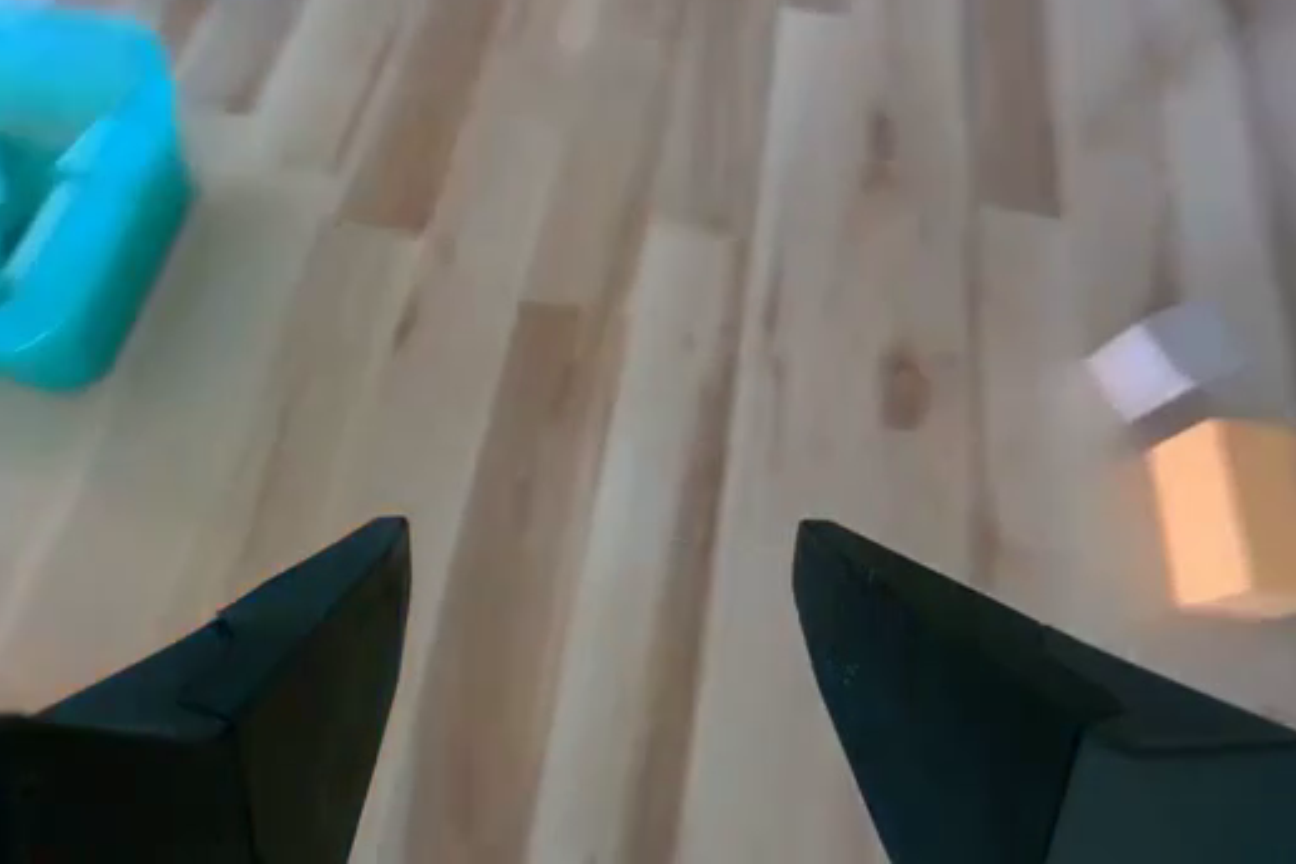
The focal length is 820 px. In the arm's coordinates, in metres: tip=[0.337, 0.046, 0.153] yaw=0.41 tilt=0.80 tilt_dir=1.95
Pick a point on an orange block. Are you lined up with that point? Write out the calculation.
Orange block: pixel (1221, 513)
Where the gripper would land if lowered vertically: (563, 710)
Offset right in the image ~ 0.221 m
Offset up in the image ~ 0.059 m
Image right, in the arm's axes = (cos(yaw), sin(yaw)) = (cos(0.41), sin(0.41)) = (0.917, 0.399)
Image up, in the arm's axes = (-sin(yaw), cos(yaw)) = (-0.399, 0.917)
Move = offset right * image right + offset up * image up = 0.221 * (0.917, 0.399) + 0.059 * (-0.399, 0.917) = (0.179, 0.142) m
Goal = tip + move = (0.337, 0.046) + (0.179, 0.142) = (0.516, 0.188) m
Distance to move = sqrt(0.179**2 + 0.142**2) = 0.228 m
Lined up (within 0.02 m)? 0.228 >= 0.02, so no
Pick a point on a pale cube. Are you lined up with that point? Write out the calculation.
Pale cube: pixel (1159, 365)
Where the gripper would land if lowered vertically: (563, 710)
Offset right in the image ~ 0.215 m
Offset up in the image ~ 0.114 m
Image right, in the arm's axes = (cos(yaw), sin(yaw)) = (cos(0.41), sin(0.41)) = (0.917, 0.399)
Image up, in the arm's axes = (-sin(yaw), cos(yaw)) = (-0.399, 0.917)
Move = offset right * image right + offset up * image up = 0.215 * (0.917, 0.399) + 0.114 * (-0.399, 0.917) = (0.152, 0.190) m
Goal = tip + move = (0.337, 0.046) + (0.152, 0.190) = (0.489, 0.236) m
Distance to move = sqrt(0.152**2 + 0.190**2) = 0.243 m
Lined up (within 0.02 m)? 0.243 >= 0.02, so no
